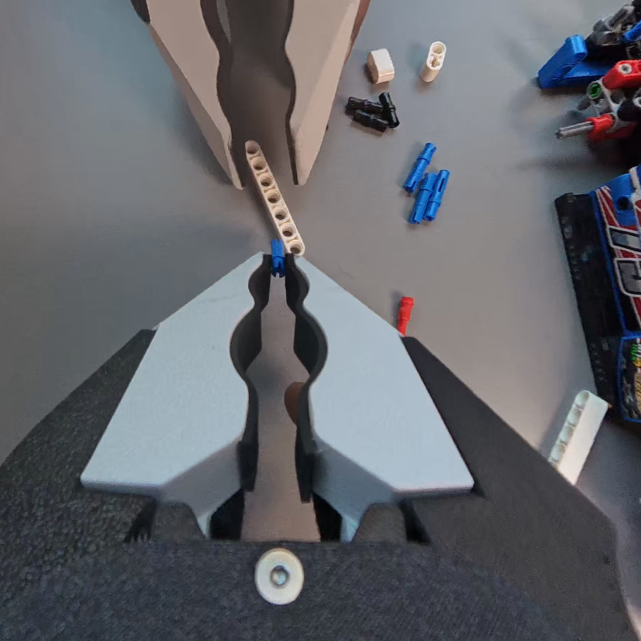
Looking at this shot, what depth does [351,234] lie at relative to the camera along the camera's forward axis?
0.177 meters

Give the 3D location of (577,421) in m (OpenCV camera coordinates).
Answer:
(0.100, 0.039, 0.174)

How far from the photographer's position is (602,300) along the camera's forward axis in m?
0.182

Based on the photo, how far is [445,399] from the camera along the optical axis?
8.3 cm

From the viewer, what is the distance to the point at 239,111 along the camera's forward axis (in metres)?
0.176

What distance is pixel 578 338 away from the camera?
0.186 meters

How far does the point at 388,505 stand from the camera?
6.4 cm

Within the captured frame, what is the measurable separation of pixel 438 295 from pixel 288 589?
0.144 m

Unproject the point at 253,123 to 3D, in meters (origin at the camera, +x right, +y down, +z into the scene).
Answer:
(-0.031, -0.090, 0.176)

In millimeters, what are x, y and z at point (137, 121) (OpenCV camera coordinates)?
(-83, -90, 169)

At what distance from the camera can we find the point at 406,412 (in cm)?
7.9

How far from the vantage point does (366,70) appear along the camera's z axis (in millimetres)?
188

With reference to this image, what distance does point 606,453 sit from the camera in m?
0.181

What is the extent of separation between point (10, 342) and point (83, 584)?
14.2 centimetres

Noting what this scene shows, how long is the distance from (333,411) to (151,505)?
0.113 feet
